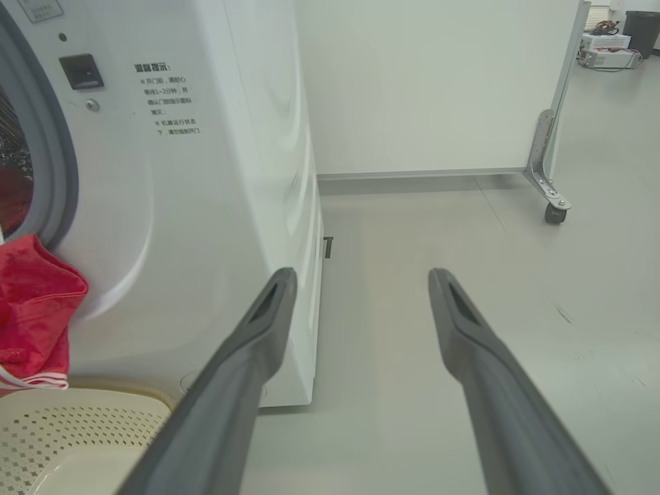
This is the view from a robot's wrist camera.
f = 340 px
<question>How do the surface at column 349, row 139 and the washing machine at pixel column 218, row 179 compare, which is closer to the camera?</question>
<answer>washing machine at pixel column 218, row 179</answer>
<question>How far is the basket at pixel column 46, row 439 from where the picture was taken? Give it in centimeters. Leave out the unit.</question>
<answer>45.8</answer>
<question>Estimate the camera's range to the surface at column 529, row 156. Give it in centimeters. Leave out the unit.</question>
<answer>88.5</answer>
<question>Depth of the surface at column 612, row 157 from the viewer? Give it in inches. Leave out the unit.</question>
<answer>41.3</answer>
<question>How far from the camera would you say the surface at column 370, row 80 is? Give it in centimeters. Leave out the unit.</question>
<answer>78.6</answer>
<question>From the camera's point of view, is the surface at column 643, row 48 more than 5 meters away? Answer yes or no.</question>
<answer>No.</answer>
